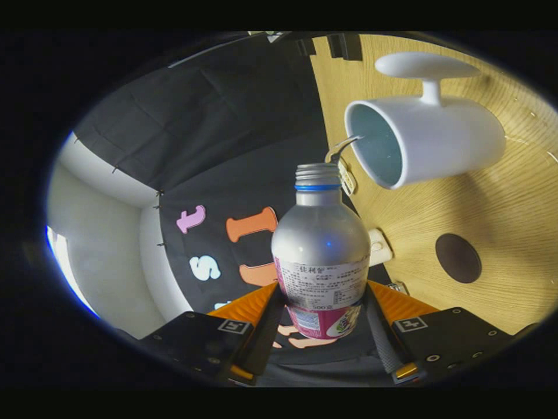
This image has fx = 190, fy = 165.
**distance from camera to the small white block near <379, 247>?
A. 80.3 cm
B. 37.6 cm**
B.

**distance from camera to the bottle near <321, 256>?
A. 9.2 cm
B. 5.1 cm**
A.

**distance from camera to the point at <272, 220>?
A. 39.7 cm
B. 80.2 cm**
B.

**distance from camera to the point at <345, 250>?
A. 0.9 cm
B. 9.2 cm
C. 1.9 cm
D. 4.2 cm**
B.

